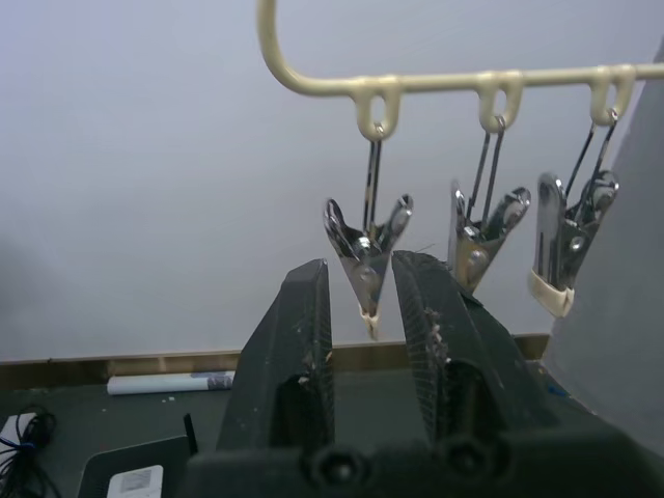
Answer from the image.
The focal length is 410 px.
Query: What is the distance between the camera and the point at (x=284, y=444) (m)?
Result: about 0.064 m
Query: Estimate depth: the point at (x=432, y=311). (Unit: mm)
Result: about 74 mm
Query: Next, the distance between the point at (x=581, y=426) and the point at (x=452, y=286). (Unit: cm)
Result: about 3.4 cm
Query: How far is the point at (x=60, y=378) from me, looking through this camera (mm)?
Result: about 844 mm
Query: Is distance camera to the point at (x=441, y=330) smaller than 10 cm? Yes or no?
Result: yes
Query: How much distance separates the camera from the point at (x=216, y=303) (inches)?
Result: about 31.8 in
